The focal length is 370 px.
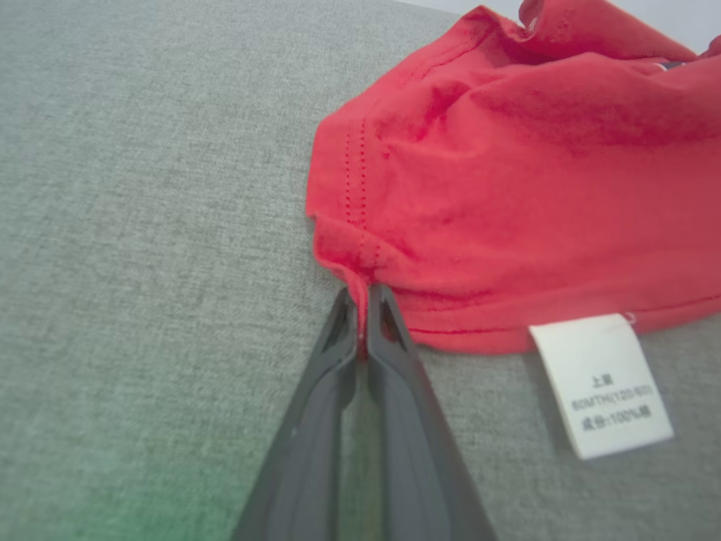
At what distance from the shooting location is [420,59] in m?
0.177

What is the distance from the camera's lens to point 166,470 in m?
0.076

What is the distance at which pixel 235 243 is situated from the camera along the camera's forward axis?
0.355 feet

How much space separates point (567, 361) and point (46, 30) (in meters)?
0.252

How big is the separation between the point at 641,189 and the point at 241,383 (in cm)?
15.8

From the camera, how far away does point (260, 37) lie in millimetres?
181

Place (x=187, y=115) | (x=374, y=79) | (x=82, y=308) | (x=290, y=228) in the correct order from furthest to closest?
1. (x=374, y=79)
2. (x=187, y=115)
3. (x=290, y=228)
4. (x=82, y=308)

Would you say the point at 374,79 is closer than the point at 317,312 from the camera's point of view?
No

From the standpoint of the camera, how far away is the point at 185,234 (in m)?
0.107

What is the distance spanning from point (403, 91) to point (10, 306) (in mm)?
141

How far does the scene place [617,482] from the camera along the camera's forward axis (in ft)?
0.290

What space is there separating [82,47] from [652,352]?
0.822 ft

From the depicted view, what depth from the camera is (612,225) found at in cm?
13.0

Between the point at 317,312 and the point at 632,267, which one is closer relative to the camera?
the point at 317,312

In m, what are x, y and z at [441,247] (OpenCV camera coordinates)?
(0.026, -0.007, 0.116)

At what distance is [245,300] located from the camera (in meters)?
0.099

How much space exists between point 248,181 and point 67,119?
0.071 metres

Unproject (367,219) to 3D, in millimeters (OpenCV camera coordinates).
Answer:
(2, -16, 117)

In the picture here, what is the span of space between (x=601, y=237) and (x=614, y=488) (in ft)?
0.263

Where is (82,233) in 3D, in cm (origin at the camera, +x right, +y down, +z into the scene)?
(-8.0, -1.1, 10.2)

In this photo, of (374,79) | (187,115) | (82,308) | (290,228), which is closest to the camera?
(82,308)

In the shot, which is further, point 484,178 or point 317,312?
point 484,178

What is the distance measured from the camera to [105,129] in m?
0.126
